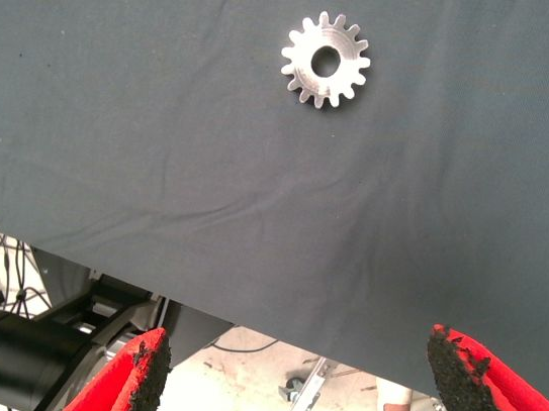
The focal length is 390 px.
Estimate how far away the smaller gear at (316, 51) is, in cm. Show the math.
Real size ≈ 4.8 cm
Opposite edges: (295, 30), (352, 86)
Size in the image = sqrt((352 - 295)^2 + (86 - 30)^2) = 80 px
Distance = focal length * real size / size in the image = 390 * 4.8 / 80 = 23.4 cm
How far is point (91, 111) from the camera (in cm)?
26.7
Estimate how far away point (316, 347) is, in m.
0.322
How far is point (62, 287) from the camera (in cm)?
102.3
